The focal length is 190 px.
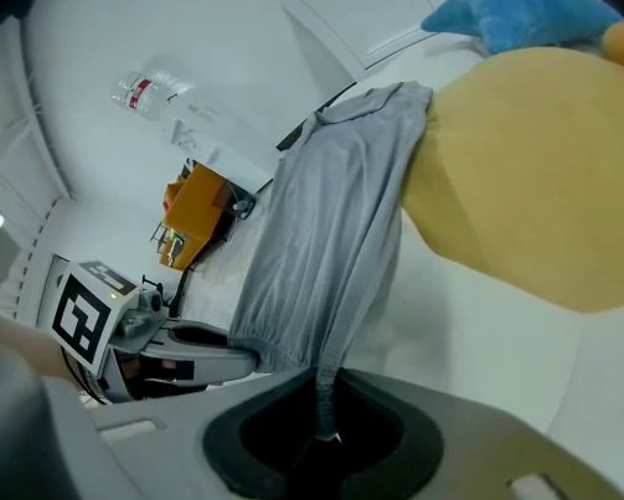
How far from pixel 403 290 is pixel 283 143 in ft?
4.905

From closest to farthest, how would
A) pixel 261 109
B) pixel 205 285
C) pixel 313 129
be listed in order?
1. pixel 313 129
2. pixel 261 109
3. pixel 205 285

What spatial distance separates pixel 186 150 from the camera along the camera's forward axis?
1.135 meters

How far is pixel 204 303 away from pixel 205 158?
3.687ft

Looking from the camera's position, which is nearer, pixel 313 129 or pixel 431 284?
pixel 431 284

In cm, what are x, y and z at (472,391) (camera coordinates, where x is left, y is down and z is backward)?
(-10.5, 9.0, -7.7)

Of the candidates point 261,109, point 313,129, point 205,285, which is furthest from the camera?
point 205,285

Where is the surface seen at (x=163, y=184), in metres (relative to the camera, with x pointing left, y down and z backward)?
(1.704, -0.796, -1.855)

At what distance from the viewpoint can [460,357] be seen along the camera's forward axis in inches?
3.62

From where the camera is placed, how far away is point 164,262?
7.583ft

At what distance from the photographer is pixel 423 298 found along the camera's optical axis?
4.94 inches

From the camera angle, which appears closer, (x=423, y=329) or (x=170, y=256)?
(x=423, y=329)

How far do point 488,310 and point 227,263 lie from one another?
1.434 m

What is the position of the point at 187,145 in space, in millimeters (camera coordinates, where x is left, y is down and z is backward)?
(836, -721, -1101)

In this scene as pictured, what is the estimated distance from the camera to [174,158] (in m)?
1.530

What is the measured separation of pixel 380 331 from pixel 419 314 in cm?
3.5

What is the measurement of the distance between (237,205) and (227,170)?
0.264 m

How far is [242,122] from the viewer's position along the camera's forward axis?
3.894 feet

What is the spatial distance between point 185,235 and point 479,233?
1685 millimetres

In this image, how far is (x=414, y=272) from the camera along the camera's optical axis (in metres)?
0.137

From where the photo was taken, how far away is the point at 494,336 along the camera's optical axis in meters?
0.083

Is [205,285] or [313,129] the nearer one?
[313,129]

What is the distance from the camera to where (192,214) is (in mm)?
1363
